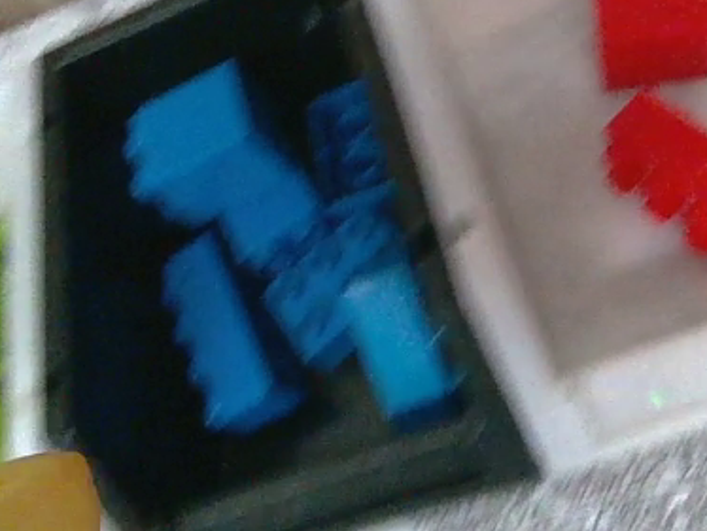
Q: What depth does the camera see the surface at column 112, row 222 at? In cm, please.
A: Approximately 25.2 centimeters
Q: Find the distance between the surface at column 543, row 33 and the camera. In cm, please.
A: Approximately 27.6 centimeters
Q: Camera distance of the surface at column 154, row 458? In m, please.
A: Approximately 0.233 meters
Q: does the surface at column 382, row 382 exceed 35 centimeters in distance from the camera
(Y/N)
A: N
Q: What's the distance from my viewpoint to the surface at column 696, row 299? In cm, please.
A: Approximately 22.5 centimeters
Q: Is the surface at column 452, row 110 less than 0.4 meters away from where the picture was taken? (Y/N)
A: Y
